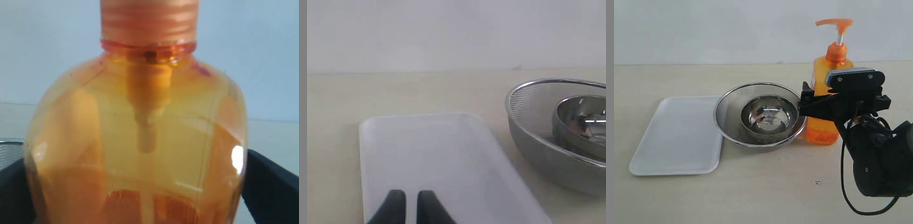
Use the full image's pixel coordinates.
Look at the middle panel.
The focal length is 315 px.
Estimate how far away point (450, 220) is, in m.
0.090
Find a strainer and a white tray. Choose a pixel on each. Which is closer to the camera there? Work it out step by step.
Strainer: at (533, 147), depth ≈ 35.5 cm
White tray: at (436, 160), depth ≈ 42.7 cm
Compare the depths: 35.5 < 42.7
Closer to the camera: strainer
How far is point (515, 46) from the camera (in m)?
0.690
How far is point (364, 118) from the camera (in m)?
0.513
